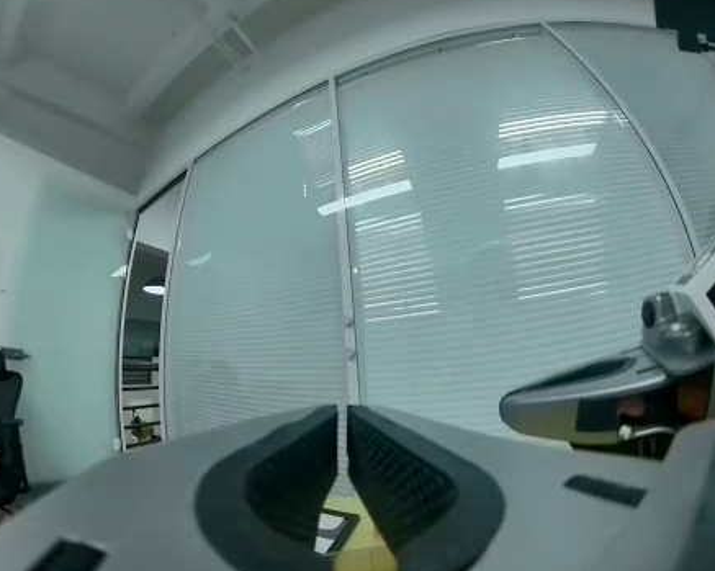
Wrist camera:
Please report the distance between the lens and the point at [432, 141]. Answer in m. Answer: approximately 0.721 meters
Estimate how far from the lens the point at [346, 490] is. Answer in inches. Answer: approximately 23.8 inches
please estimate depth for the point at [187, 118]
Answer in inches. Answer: approximately 58.3 inches
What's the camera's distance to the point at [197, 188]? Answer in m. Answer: approximately 1.158 meters
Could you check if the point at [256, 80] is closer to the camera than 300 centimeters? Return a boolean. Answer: true
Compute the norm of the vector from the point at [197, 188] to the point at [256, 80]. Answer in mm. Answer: approximately 784 millimeters
